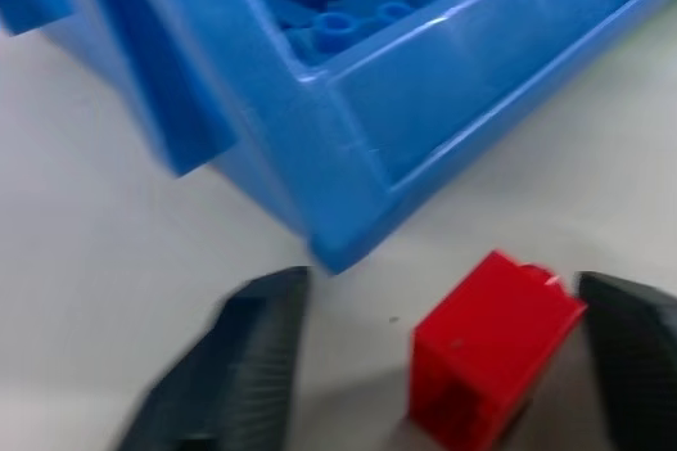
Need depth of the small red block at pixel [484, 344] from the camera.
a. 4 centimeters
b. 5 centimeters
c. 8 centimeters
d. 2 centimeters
c
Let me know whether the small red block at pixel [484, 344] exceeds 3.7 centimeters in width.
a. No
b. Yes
a
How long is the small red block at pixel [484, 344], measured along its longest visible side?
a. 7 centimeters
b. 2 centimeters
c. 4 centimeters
c
